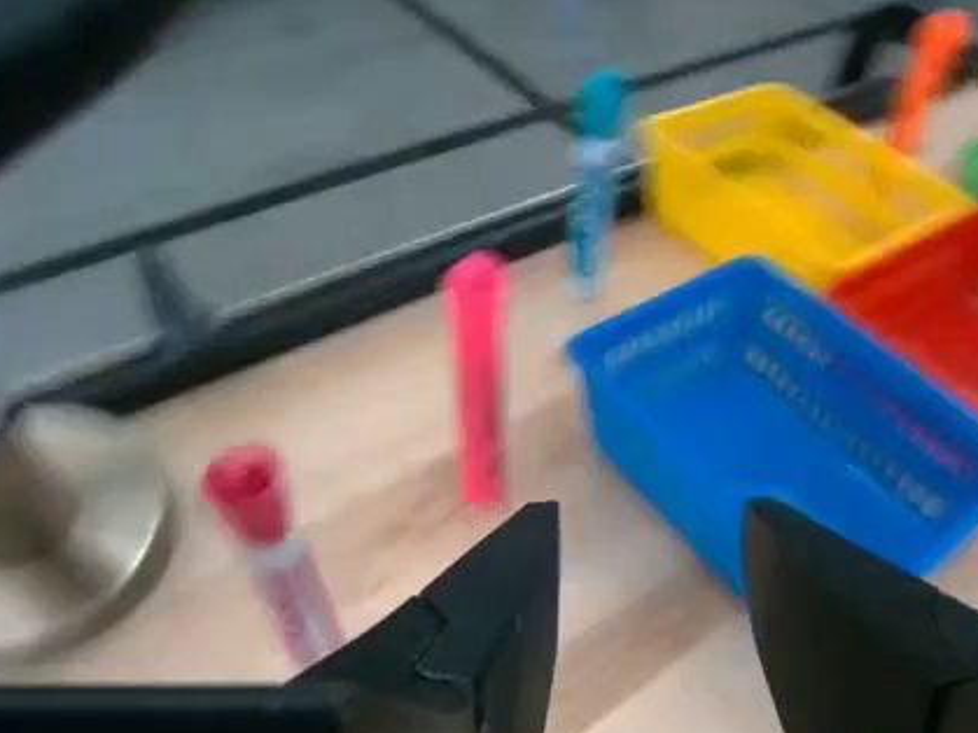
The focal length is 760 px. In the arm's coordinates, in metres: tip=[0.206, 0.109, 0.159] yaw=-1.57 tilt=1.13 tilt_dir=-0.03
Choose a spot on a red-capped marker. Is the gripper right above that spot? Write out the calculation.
Red-capped marker: pixel (269, 540)
Going straight down, the gripper lands: below the picture
Offset right in the picture ≈ -0.087 m
Offset up in the picture ≈ 0.046 m
Picture right, in the arm's axes = (cos(yaw), sin(yaw)) = (cos(-1.57), sin(-1.57)) = (0.001, -1.000)
Picture up, in the arm's axes = (-sin(yaw), cos(yaw)) = (1.000, 0.001)
Move = offset right * picture right + offset up * picture up = -0.087 * (0.001, -1.000) + 0.046 * (1.000, 0.001) = (0.046, 0.087) m
Goal = tip + move = (0.206, 0.109) + (0.046, 0.087) = (0.252, 0.196) m
Distance to move = sqrt(0.046^2 + 0.087^2) = 0.098 m
Lined up (within 0.02 m)? 0.098 >= 0.02, so no
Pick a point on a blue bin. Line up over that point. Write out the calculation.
Blue bin: pixel (818, 412)
Going straight down, the gripper lands: below the picture
Offset right in the picture ≈ 0.104 m
Offset up in the picture ≈ 0.178 m
Picture right, in the arm's axes = (cos(yaw), sin(yaw)) = (cos(-1.57), sin(-1.57)) = (0.001, -1.000)
Picture up, in the arm's axes = (-sin(yaw), cos(yaw)) = (1.000, 0.001)
Move = offset right * picture right + offset up * picture up = 0.104 * (0.001, -1.000) + 0.178 * (1.000, 0.001) = (0.178, -0.104) m
Goal = tip + move = (0.206, 0.109) + (0.178, -0.104) = (0.384, 0.005) m
Distance to move = sqrt(0.178^2 + (-0.104)^2) = 0.206 m
Lined up already (within 0.02 m)? 0.206 >= 0.02, so no
